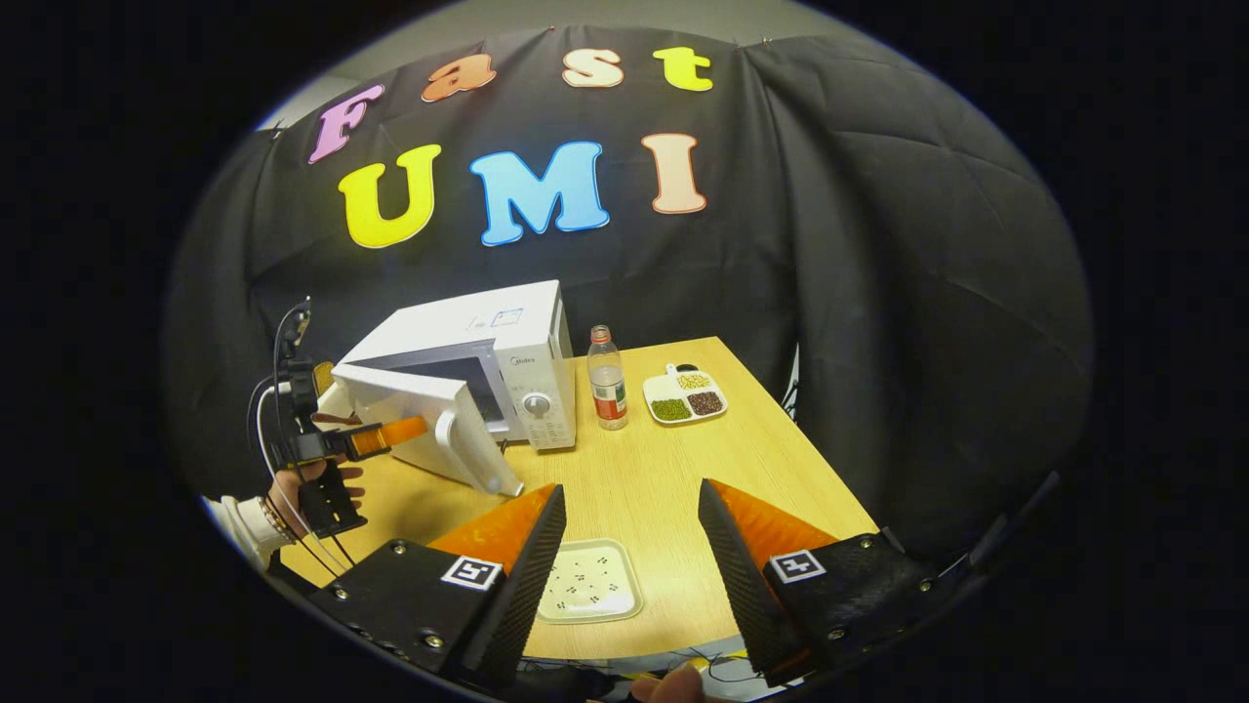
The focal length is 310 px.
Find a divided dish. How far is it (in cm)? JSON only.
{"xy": [683, 395], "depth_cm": 61.1}
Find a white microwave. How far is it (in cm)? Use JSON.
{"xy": [488, 337], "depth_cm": 42.9}
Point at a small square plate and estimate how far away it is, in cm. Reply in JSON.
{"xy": [585, 583], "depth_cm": 30.1}
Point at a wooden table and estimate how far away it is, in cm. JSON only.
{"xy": [683, 470], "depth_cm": 46.8}
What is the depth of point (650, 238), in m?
0.748
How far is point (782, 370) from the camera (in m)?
1.009
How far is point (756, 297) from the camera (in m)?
0.871
